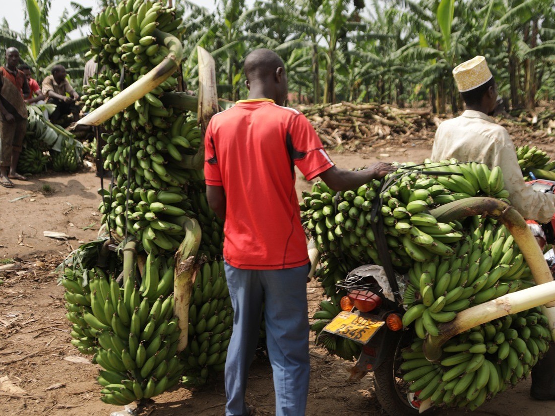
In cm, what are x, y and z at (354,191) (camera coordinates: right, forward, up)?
(44, 324, 9)

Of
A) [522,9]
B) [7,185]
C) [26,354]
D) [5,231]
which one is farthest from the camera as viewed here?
[522,9]

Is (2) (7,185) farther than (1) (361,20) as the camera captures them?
No

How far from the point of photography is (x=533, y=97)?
2597 centimetres

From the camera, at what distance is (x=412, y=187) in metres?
3.18

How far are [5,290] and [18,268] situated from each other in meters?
0.69

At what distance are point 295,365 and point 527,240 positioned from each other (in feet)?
4.76

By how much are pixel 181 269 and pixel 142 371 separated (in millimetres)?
655

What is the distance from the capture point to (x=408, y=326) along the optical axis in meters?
3.23

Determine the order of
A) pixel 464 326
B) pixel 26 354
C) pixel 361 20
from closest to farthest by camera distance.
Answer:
pixel 464 326
pixel 26 354
pixel 361 20

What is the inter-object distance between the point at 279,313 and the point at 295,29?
57.8 feet

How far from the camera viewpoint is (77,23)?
1841 centimetres

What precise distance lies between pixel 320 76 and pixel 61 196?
2172 cm

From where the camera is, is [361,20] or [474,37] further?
[361,20]

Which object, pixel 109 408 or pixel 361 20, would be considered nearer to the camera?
pixel 109 408

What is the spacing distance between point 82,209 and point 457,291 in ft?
24.2

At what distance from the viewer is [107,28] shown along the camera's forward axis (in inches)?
145

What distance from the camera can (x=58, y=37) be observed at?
1733 cm

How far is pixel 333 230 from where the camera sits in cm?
338

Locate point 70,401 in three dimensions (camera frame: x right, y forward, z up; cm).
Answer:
(-144, 404, -135)

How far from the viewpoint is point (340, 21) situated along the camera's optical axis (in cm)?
1827

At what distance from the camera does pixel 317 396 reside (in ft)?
12.9

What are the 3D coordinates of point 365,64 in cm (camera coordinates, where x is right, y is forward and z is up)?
(391, 2539, 634)
